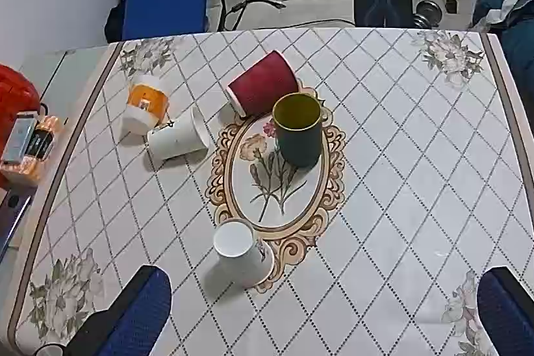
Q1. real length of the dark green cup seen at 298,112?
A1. Somewhere around 0.115 metres.

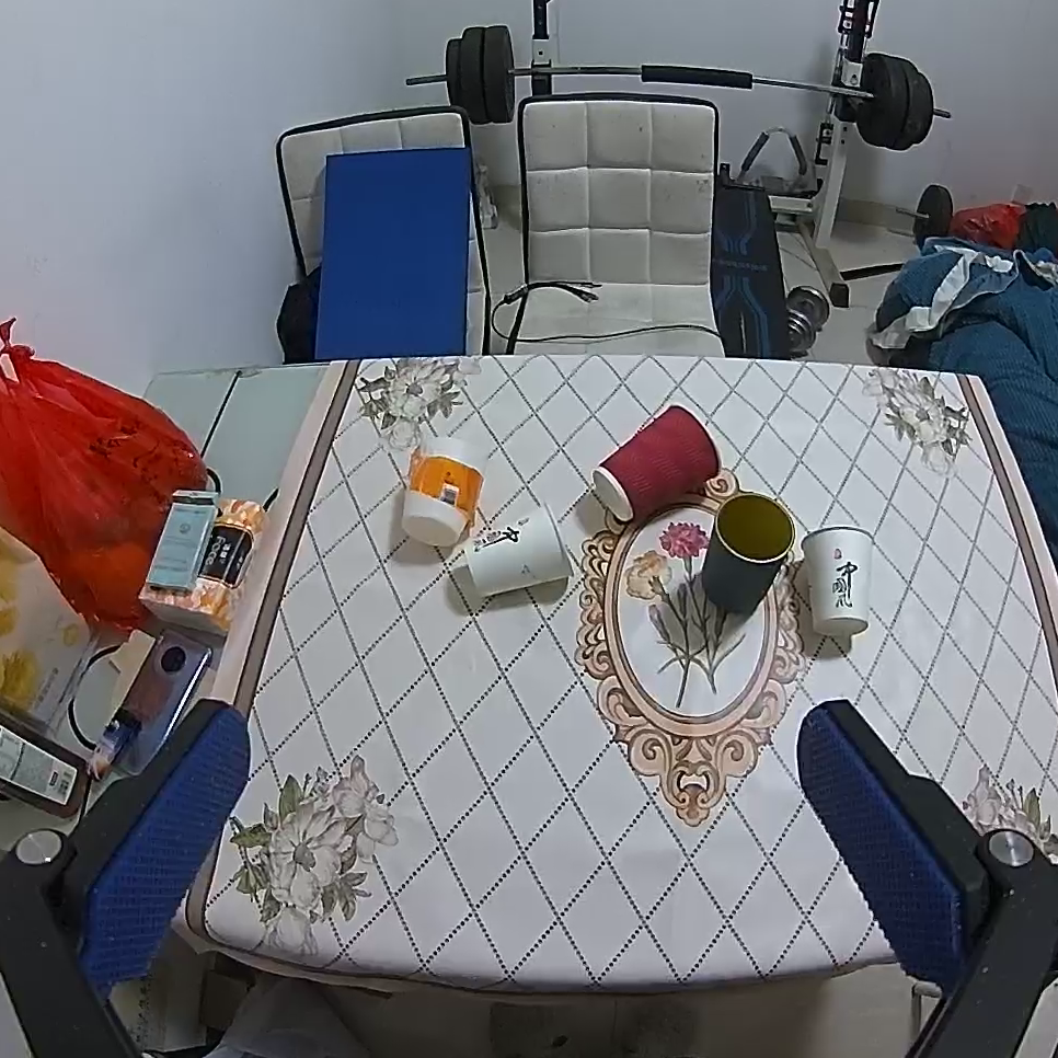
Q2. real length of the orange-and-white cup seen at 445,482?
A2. Somewhere around 0.104 metres.

